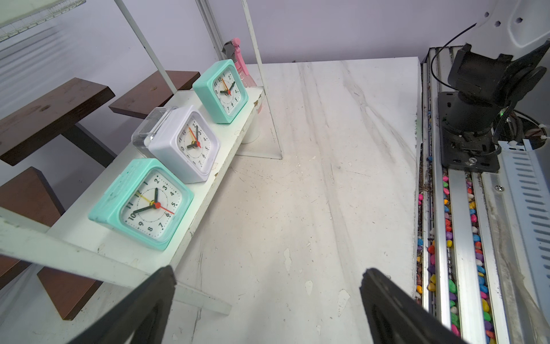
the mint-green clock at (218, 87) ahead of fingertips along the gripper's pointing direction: 0.213 m
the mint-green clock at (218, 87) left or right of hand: left
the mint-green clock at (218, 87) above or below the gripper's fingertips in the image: above
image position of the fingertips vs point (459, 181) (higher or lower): lower
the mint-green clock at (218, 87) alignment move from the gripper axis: left 0.069 m and up 0.063 m
